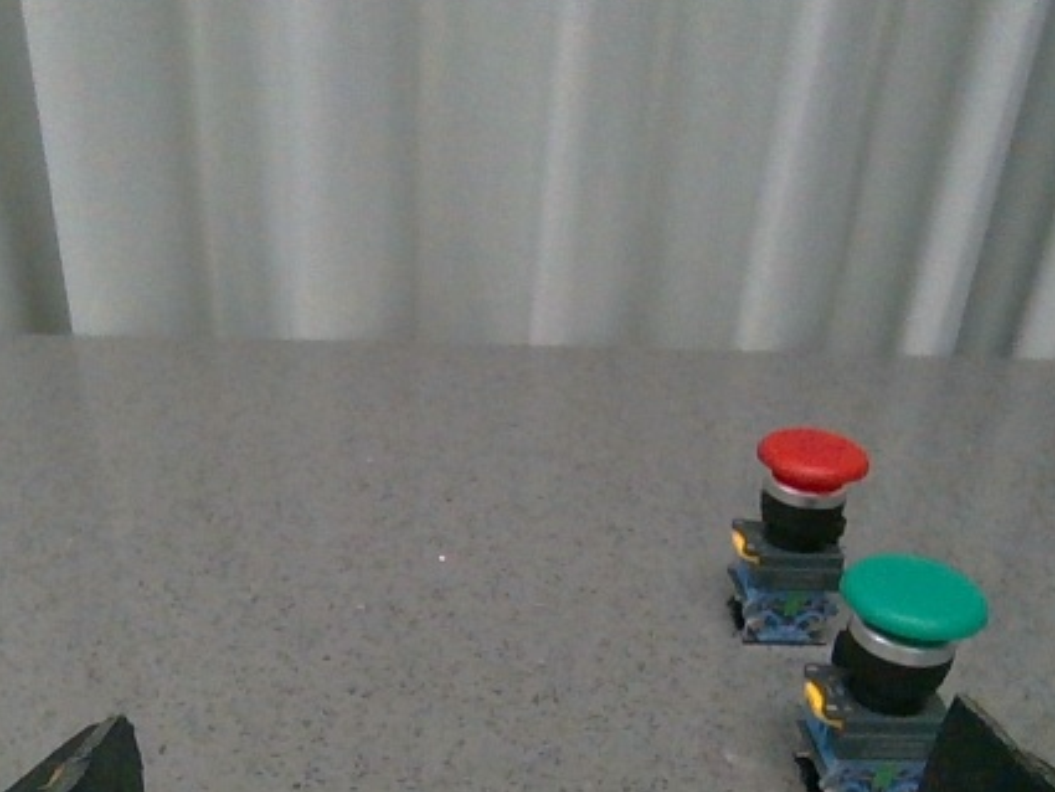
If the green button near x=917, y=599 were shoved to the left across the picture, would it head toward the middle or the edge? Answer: The middle.
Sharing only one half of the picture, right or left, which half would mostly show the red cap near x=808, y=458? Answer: Right.
